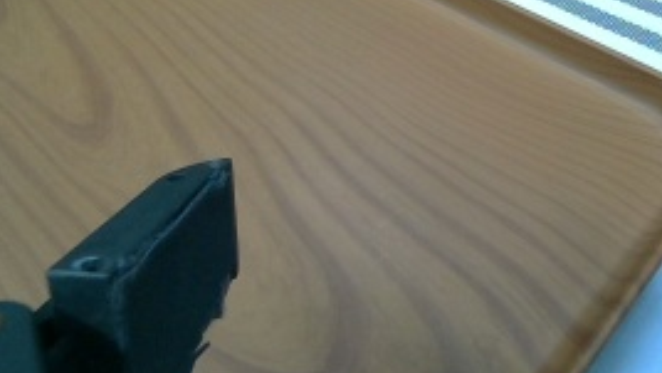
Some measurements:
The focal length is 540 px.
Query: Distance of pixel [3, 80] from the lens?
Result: About 22.3 centimeters
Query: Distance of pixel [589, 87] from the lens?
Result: About 18.1 centimeters
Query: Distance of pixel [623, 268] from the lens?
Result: About 13.9 centimeters
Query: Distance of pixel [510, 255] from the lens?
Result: About 14.7 centimeters
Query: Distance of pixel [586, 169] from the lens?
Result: About 16.0 centimeters
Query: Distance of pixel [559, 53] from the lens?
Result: About 19.0 centimeters
